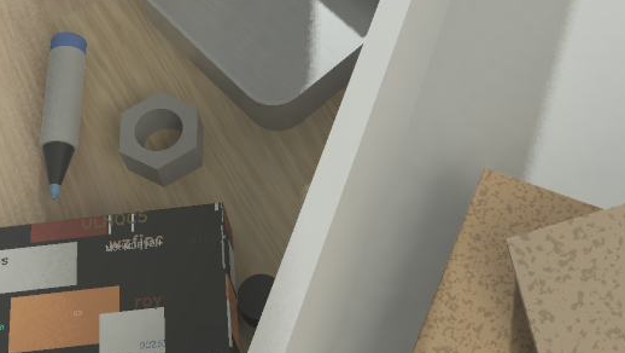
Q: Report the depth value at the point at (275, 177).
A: 50.3 centimeters
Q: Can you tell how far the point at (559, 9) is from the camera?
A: 53.5 centimeters
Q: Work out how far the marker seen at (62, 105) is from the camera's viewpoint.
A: 50.7 centimeters
